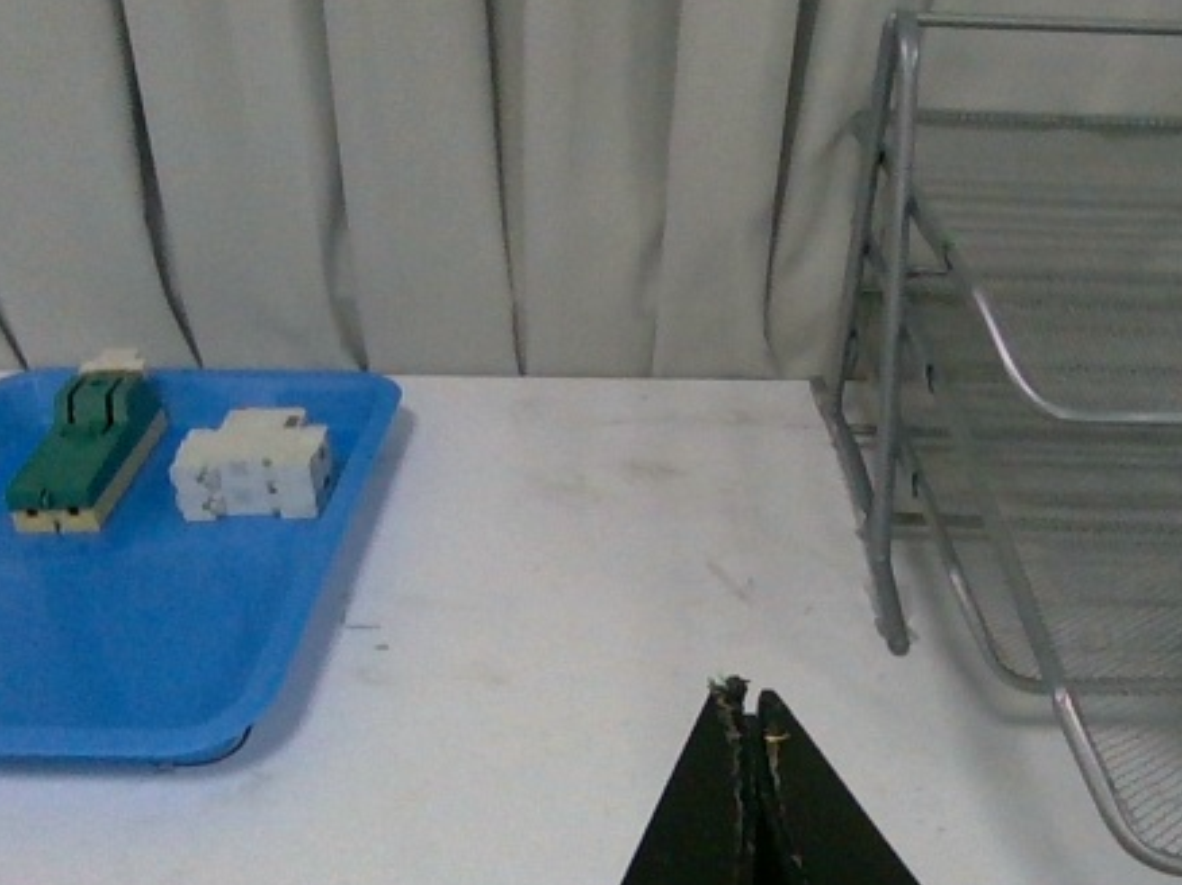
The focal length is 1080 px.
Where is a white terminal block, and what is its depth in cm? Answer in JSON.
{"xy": [249, 468], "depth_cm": 59.3}
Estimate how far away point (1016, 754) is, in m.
0.459
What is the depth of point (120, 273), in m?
0.707
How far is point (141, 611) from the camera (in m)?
0.535
